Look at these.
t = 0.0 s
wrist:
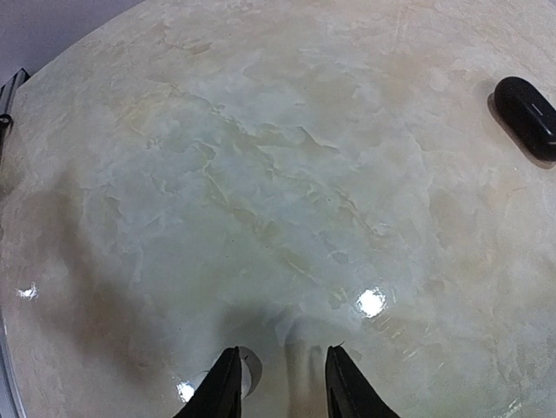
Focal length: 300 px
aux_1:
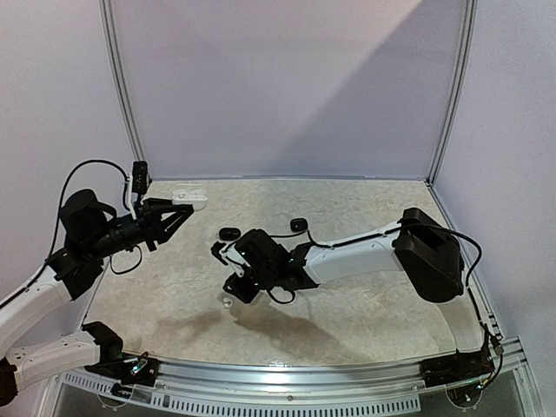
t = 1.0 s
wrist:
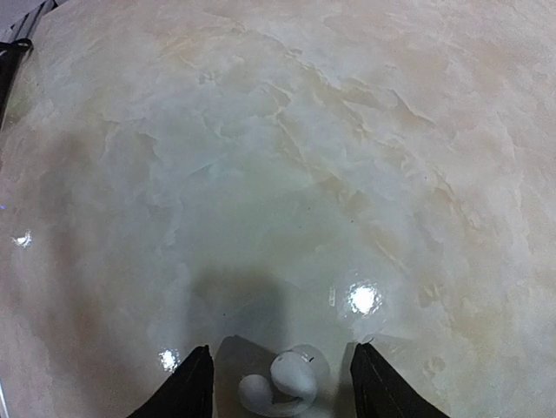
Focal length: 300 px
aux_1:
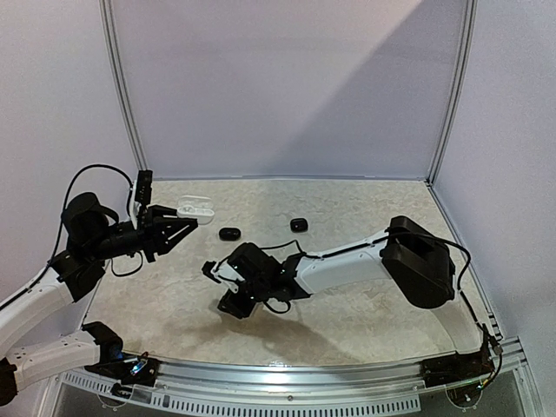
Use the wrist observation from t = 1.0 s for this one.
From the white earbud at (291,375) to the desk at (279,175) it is 3.1 inches.
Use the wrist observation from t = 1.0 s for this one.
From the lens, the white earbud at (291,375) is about 3.7 inches away.
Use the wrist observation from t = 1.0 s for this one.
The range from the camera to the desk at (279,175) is 4.9 inches.
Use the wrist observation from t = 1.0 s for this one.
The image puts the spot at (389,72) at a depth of 5.5 inches.
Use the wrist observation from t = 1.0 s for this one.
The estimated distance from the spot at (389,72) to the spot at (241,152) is 3.5 inches.
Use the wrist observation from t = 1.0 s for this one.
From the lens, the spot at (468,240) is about 4.2 inches away.
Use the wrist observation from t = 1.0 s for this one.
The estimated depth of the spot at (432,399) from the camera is 3.4 inches.
